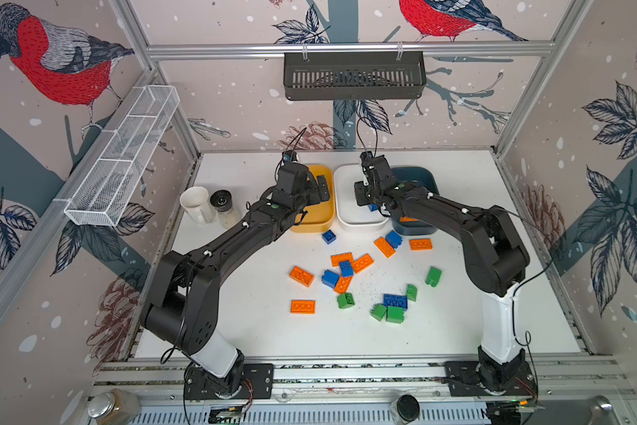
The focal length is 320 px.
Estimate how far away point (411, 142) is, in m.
1.249
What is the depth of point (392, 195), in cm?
72.3
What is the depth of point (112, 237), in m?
0.825
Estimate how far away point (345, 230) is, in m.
1.006
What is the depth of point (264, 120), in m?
1.180
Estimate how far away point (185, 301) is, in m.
0.480
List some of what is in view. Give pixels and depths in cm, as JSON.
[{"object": "blue lego near yellow bin", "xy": [329, 236], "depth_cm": 97.9}, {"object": "orange lego", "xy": [414, 244], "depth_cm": 97.2}, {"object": "black wire basket", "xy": [302, 81], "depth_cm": 95.2}, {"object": "white wire mesh tray", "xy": [124, 147], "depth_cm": 81.1}, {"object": "orange lego", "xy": [301, 275], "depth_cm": 90.5}, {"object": "orange lego centre tilted", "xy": [343, 283], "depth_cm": 89.5}]
